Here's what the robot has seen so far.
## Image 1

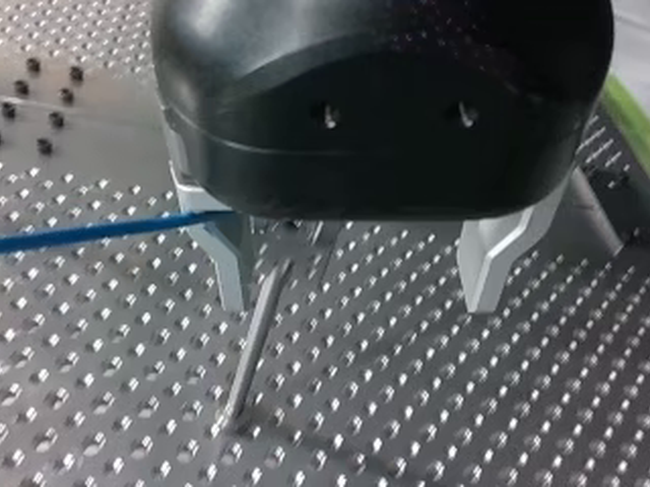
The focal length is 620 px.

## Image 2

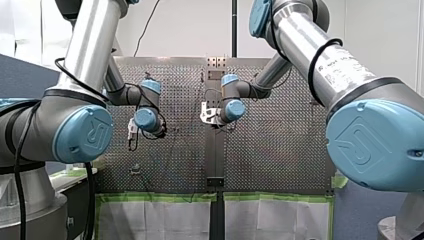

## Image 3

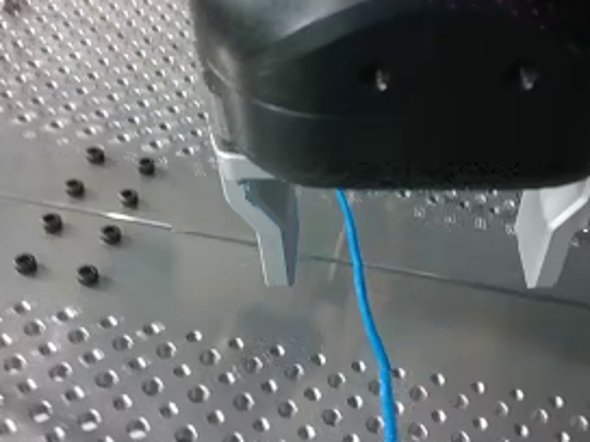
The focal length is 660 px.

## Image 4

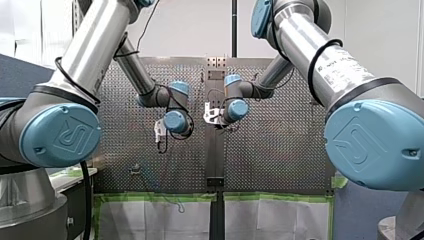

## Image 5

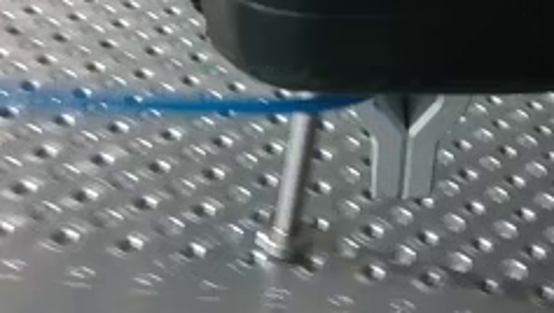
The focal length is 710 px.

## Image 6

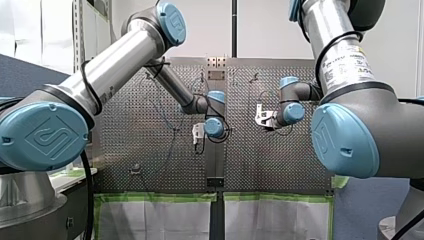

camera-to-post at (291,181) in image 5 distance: 9 inches
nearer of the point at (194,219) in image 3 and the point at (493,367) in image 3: the point at (493,367) in image 3
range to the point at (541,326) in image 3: 14 inches
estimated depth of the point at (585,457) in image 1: 13 inches
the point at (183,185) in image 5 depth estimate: 10 inches
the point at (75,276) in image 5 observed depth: 9 inches
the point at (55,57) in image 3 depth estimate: 19 inches
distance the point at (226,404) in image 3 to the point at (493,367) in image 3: 5 inches
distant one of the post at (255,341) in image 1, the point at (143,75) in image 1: the point at (143,75) in image 1
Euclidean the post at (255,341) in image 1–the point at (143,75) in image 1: 12 inches
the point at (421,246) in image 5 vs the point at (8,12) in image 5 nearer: the point at (421,246) in image 5
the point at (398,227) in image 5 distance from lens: 10 inches
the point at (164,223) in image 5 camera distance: 10 inches
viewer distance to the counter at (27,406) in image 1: 11 inches
